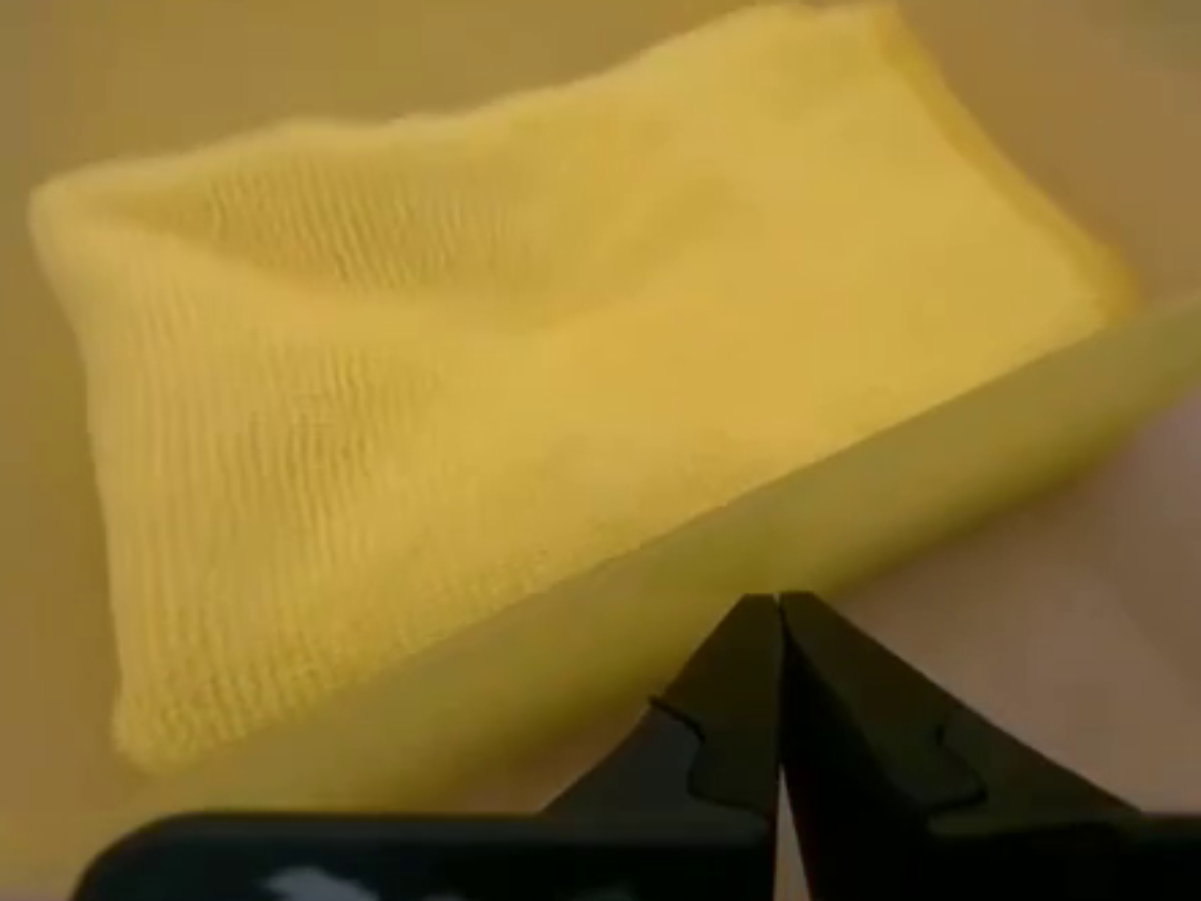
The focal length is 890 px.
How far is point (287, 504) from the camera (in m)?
0.151
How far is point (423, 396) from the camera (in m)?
0.162
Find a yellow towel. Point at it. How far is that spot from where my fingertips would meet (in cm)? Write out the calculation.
Where the fingertips would meet: pixel (773, 627), depth: about 10.9 cm
Yellow towel: pixel (475, 336), depth: about 17.1 cm
Forward = object depth - fingertip depth = 17.1 - 10.9 = 6.2 cm
Right of the fingertips: about -5.2 cm
Down from the fingertips: about -4.6 cm
Straight-line distance = sqrt(forward^2 + right^2 + down^2) = sqrt(6.2^2 + (-5.2)^2 + (-4.6)^2) = 9.3 cm
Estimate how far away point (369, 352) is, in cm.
16.5
